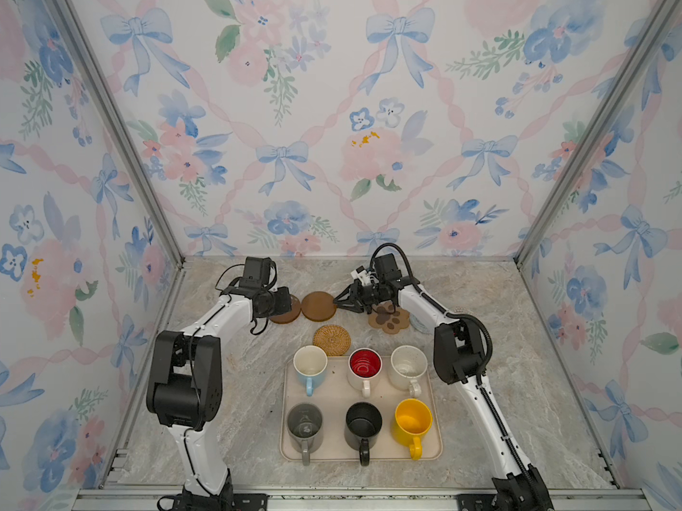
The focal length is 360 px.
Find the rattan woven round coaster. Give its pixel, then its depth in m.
(334, 340), 1.022 m
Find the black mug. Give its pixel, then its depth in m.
(362, 427), 0.866 m
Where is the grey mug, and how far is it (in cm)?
(305, 422), 84.6 cm
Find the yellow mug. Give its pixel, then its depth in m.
(413, 417), 0.859 m
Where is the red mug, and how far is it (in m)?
(364, 364), 0.946 m
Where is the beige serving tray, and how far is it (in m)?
(335, 393), 0.930 m
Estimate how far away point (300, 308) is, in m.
1.092
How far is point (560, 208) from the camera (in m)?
1.063
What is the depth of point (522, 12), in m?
0.741
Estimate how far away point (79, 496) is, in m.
0.786
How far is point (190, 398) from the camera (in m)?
0.511
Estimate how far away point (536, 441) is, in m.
0.855
